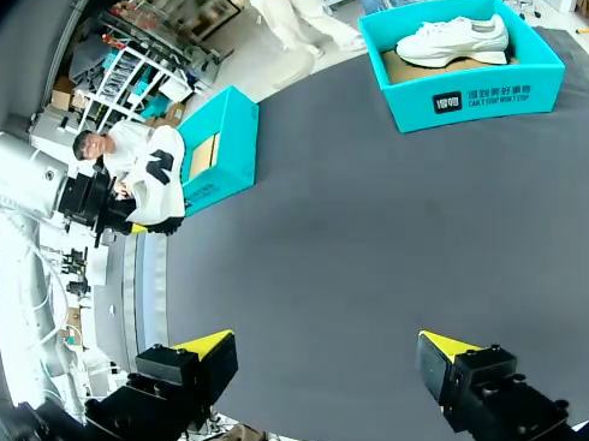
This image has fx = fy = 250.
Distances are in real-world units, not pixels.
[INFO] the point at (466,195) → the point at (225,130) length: 22.8 in
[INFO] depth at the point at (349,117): 22.1 in
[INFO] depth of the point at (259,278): 23.4 in
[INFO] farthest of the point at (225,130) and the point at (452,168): the point at (225,130)
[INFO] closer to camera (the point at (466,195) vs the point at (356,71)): the point at (466,195)
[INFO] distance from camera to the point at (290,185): 23.9 in
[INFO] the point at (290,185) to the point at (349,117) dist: 8.6 in
